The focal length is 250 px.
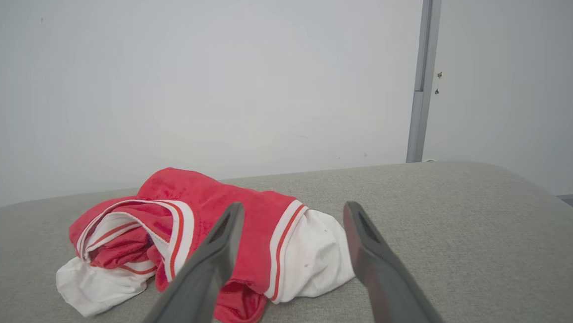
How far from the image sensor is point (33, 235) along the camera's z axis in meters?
0.369

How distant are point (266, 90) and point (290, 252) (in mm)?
388

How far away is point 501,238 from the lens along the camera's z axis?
10.01 inches

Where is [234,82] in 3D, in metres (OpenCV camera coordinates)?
(-0.110, -0.167, 0.523)

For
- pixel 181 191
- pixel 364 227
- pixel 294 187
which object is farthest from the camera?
pixel 294 187

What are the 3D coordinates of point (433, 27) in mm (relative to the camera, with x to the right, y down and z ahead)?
(314, -286, 516)

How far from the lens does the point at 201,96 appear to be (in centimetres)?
53.3

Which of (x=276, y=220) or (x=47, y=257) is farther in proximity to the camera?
(x=47, y=257)

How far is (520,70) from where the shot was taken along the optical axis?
56.2 centimetres

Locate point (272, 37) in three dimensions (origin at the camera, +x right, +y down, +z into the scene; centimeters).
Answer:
(-2.9, -24.8, 49.0)

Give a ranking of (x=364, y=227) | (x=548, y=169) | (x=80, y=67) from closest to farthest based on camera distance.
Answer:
(x=364, y=227)
(x=80, y=67)
(x=548, y=169)

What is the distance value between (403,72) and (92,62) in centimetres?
65.0

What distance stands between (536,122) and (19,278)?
1.076 metres

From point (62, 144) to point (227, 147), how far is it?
0.396 meters

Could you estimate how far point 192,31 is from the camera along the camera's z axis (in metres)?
0.484

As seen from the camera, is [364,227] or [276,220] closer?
[364,227]

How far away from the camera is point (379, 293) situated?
0.069 meters

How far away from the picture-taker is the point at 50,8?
1.507 feet

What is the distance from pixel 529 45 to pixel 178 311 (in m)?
0.817

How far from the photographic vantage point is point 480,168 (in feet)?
1.320

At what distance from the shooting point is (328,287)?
211 mm

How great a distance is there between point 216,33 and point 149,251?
428 mm

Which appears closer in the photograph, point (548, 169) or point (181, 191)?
point (181, 191)
